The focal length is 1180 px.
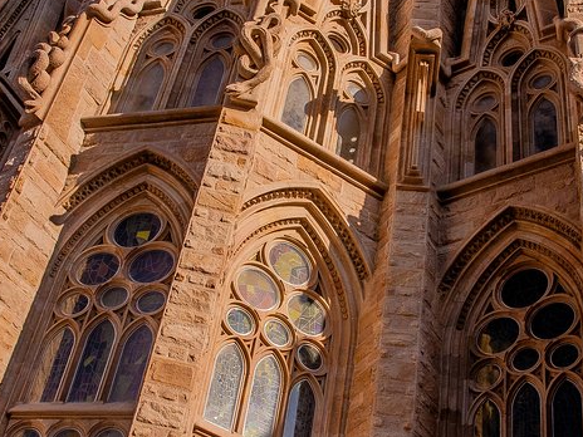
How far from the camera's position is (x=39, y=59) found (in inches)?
526

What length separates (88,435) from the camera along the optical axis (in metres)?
10.7

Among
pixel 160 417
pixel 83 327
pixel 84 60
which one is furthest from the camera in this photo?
pixel 84 60

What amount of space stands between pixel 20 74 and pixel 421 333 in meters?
7.48

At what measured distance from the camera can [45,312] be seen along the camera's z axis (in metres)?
11.9

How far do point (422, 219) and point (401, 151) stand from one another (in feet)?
3.50

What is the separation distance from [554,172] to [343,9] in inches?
160

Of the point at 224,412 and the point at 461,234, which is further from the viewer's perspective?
the point at 461,234

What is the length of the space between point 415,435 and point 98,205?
14.1 ft

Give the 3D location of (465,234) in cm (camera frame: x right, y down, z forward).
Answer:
(189, 17, 1285)

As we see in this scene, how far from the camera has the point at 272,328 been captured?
11.8 metres

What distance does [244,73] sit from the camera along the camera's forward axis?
507 inches

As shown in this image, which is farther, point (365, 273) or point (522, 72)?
point (522, 72)

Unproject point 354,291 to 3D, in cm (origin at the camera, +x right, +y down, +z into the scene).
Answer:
(67, 77, 1243)

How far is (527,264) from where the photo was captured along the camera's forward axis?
12588 millimetres

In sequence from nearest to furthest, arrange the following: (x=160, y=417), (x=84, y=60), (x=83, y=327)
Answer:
(x=160, y=417) < (x=83, y=327) < (x=84, y=60)

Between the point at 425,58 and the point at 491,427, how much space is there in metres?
4.85

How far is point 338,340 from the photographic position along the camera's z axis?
476 inches

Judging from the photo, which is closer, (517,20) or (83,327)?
(83,327)

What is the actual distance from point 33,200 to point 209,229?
6.96 feet

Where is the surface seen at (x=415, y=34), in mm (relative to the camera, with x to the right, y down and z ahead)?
(1475, -2194, 14066)

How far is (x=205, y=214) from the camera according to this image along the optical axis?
11.5m

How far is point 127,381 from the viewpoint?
11.1m
